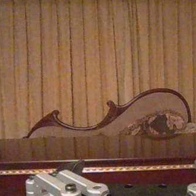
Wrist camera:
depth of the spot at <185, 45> Looks like 2.788 m.
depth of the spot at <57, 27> Looks like 2.934 m.
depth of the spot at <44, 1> Looks like 2.954 m.
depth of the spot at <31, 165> Looks like 0.764 m.
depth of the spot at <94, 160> Looks like 0.745 m.
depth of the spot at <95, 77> Looks like 2.889 m.
